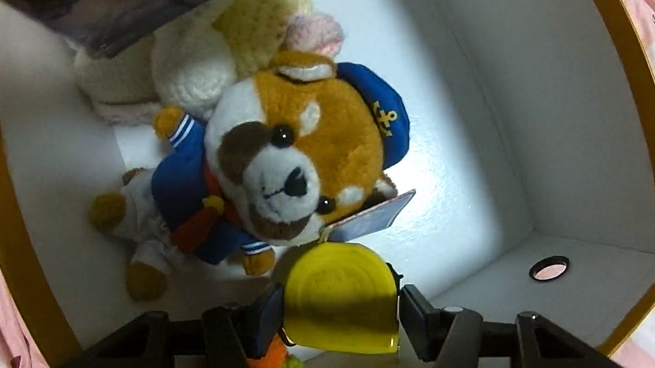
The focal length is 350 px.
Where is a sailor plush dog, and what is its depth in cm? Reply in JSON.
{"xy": [296, 147], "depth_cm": 10.9}
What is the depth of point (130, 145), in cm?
15.3
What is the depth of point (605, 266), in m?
0.124
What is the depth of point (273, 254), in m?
0.162
